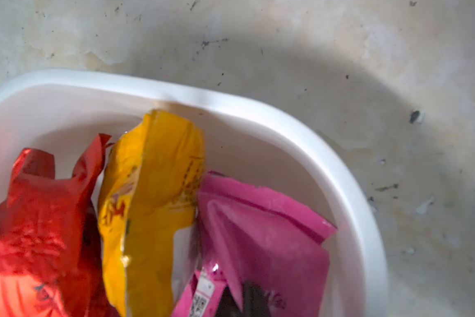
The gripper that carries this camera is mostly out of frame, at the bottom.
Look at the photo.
**So is the red tea bag near (20,305) left of the fingers, or right of them?
[A] right [B] left**
[B] left

**What is the Euclidean distance from the gripper fingertips to the orange-yellow tea bag near (154,172)?
[A] 0.09m [B] 0.05m**
[B] 0.05m

